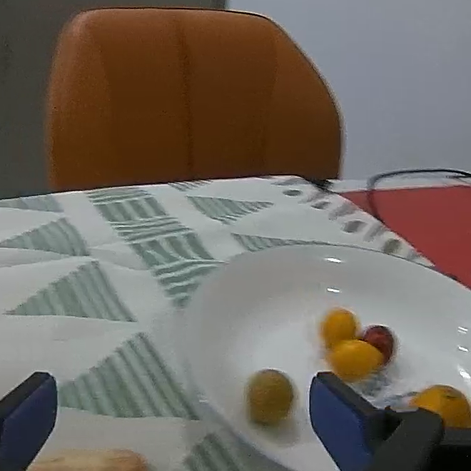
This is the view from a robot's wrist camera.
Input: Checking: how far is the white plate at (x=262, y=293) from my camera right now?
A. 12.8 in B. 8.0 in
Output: A
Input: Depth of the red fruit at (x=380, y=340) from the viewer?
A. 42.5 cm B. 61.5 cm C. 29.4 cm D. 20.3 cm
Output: C
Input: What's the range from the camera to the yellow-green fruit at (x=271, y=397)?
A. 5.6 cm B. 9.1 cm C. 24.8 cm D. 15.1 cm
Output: C
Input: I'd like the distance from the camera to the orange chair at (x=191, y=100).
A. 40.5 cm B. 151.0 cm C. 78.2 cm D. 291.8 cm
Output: C
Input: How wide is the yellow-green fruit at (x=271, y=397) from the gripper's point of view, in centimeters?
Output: 2.5 cm
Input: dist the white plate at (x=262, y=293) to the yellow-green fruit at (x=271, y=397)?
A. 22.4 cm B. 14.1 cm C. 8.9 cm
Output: C
